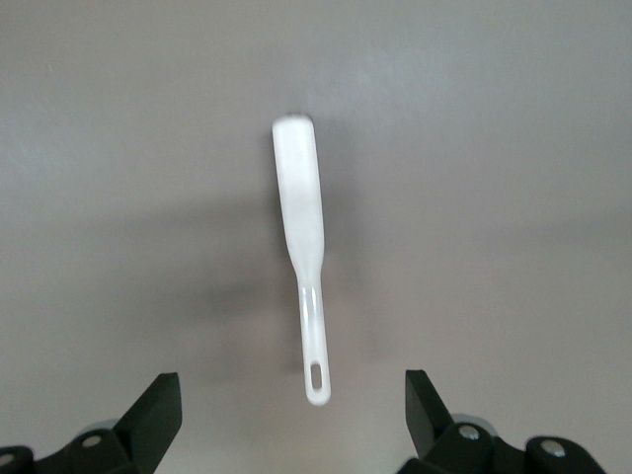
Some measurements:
A string stretched from the surface at 537,238 to the surface at 36,103 would measure 0.540 m.
A string stretched from the surface at 516,369 to the surface at 432,58 would measure 0.368 m.
A string stretched from the surface at 558,426 to the surface at 449,244 would measure 0.287 m.
